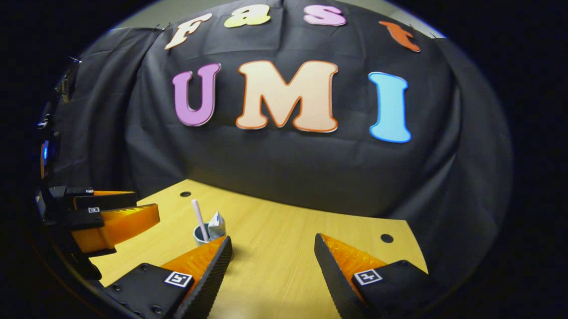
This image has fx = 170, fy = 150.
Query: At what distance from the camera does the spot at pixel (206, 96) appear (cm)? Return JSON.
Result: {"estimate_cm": 57.1}
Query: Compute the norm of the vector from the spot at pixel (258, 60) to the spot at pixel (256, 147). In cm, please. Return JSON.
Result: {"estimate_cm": 40.9}
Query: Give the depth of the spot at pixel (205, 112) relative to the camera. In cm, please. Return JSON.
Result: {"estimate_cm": 60.0}
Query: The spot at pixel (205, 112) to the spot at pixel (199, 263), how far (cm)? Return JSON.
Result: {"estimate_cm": 66.8}
